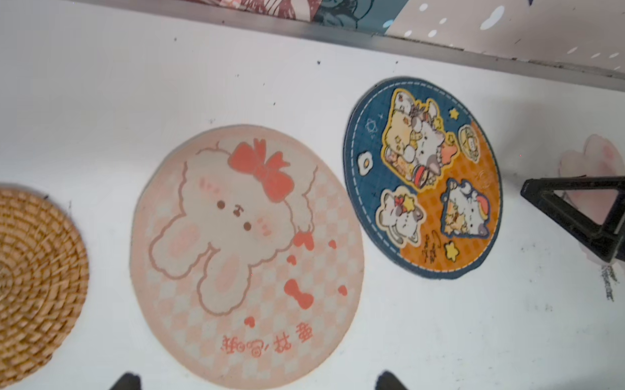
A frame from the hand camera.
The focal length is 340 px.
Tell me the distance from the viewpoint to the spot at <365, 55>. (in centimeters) 34.0 cm.
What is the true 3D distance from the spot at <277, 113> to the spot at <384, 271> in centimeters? 15.2 cm.
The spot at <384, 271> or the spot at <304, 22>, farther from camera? The spot at <304, 22>.
